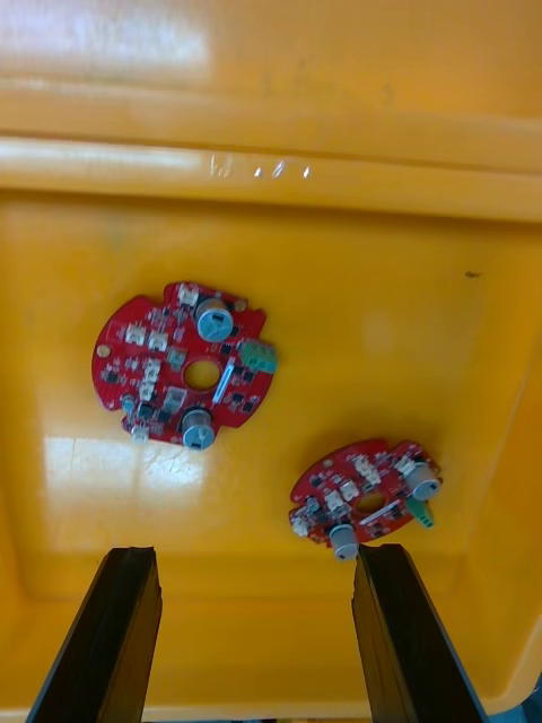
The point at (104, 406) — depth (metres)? 0.228
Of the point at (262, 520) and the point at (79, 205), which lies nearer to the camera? point at (79, 205)
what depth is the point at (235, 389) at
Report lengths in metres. 0.238
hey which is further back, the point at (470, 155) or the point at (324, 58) point at (324, 58)
